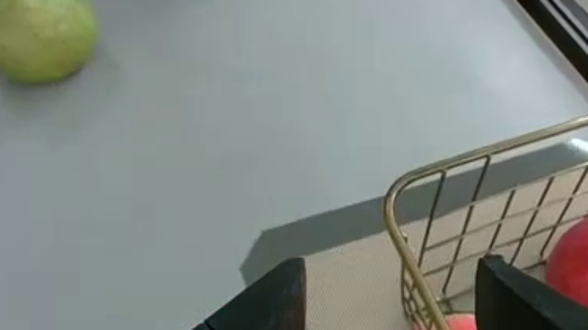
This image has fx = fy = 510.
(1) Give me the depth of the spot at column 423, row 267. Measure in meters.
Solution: 0.322 meters
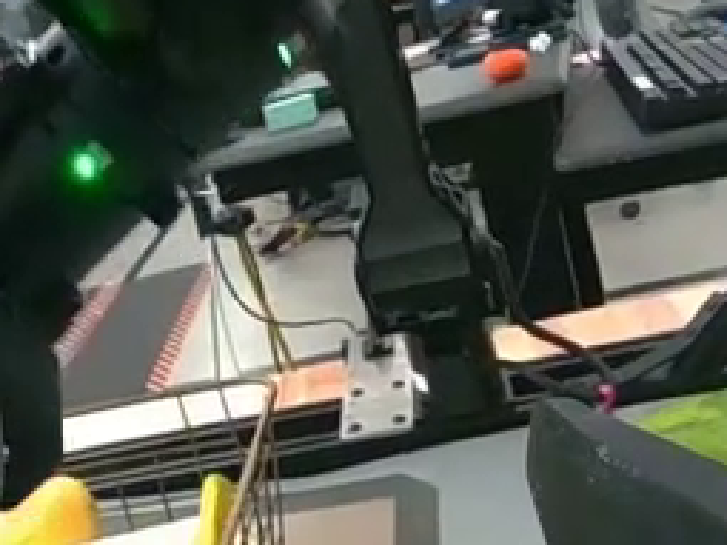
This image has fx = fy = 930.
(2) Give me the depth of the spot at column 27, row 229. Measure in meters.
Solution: 0.240 meters
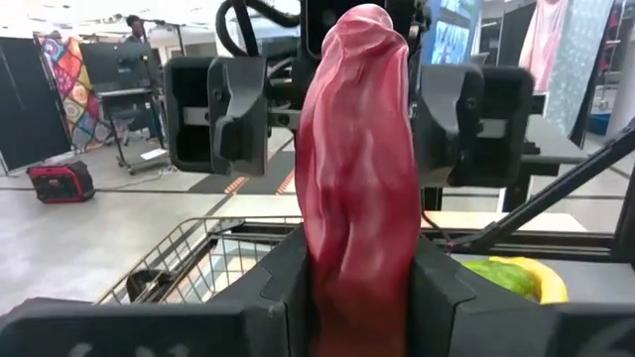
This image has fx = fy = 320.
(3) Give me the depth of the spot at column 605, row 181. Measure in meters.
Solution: 2.680 meters
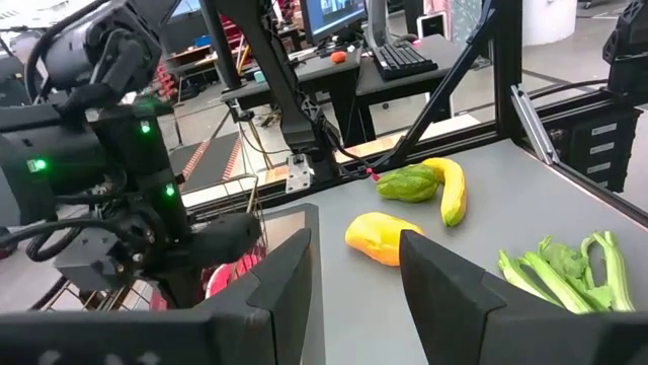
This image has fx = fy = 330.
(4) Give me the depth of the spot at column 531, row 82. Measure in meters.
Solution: 2.884 meters
